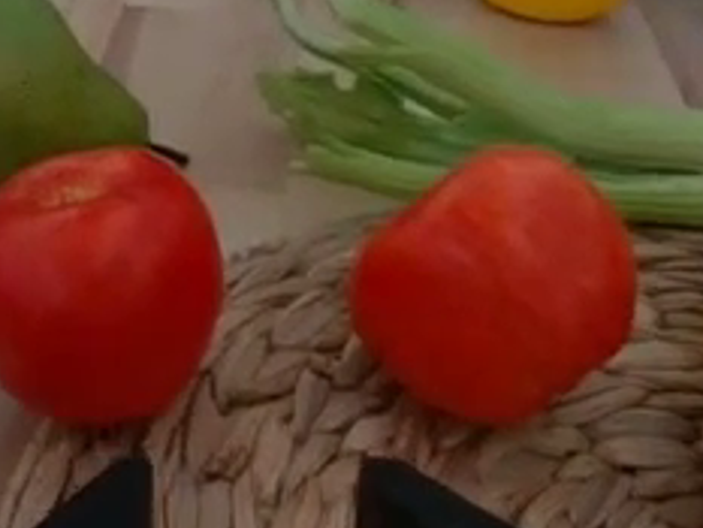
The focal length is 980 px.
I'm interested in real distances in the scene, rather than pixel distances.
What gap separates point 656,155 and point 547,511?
0.160 meters

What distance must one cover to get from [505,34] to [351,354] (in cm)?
27.7

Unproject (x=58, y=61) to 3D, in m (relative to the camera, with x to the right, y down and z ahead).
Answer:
(-0.104, -0.072, 0.341)

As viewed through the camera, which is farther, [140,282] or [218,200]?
[218,200]

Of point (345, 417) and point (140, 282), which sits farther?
point (345, 417)

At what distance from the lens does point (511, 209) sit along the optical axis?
0.262m

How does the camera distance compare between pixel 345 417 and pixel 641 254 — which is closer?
pixel 345 417

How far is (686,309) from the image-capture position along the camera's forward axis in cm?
35.7

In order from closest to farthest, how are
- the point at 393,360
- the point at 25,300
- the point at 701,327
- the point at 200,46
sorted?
the point at 25,300
the point at 393,360
the point at 701,327
the point at 200,46

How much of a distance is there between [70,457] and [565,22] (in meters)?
0.393

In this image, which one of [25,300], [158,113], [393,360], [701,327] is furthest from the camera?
[158,113]

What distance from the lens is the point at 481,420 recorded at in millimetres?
279

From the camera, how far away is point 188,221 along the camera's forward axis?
0.843 ft

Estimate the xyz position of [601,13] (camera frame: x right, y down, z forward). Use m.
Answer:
(0.127, -0.130, 0.553)

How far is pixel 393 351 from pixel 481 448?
4.3 centimetres

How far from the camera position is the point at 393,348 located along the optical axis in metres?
0.273

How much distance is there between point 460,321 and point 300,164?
0.483ft

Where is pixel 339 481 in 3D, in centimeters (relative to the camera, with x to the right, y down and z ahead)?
(-0.4, 6.1, 27.3)

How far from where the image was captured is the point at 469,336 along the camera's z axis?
0.262m

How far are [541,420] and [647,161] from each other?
12.6cm

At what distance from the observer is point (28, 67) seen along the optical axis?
1.087ft

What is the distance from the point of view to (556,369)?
0.870 ft

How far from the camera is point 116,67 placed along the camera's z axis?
0.455m
